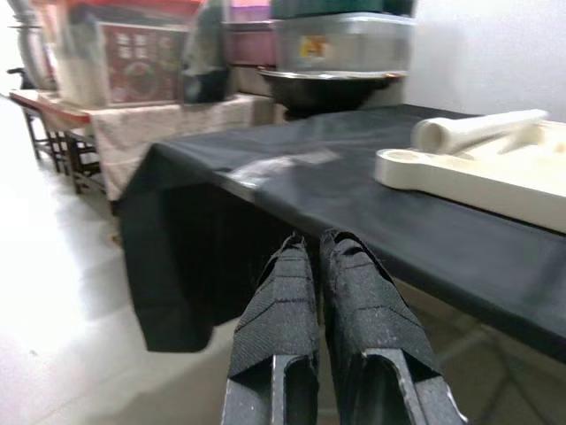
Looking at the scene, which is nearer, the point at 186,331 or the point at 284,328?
the point at 284,328

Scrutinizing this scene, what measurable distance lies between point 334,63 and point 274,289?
3.218 feet

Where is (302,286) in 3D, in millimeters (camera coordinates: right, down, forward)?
(3, 15, 72)

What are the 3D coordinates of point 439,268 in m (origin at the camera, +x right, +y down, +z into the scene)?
(0.123, 0.046, 0.294)

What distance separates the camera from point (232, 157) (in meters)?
0.549

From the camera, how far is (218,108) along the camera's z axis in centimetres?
110.8

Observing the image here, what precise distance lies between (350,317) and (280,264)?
22mm

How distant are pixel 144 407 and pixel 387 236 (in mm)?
915

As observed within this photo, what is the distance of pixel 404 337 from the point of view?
0.200ft

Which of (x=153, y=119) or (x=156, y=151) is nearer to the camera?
(x=156, y=151)

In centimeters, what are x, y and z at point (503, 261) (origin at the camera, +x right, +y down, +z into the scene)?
(18.2, 4.2, 30.7)

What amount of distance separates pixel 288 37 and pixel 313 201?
78.5cm

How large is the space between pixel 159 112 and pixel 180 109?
0.208 feet

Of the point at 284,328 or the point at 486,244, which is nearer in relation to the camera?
the point at 284,328

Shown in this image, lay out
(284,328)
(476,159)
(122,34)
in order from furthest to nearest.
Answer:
(122,34) → (476,159) → (284,328)

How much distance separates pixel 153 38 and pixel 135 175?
498 millimetres

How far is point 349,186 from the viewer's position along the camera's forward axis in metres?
0.448

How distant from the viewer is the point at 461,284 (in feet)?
0.906

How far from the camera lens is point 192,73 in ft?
3.364

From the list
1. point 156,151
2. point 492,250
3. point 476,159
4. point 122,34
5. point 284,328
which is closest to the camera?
point 284,328

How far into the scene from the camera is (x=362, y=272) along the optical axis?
0.076 metres

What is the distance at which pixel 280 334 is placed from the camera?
2.41 inches

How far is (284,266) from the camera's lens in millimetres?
81
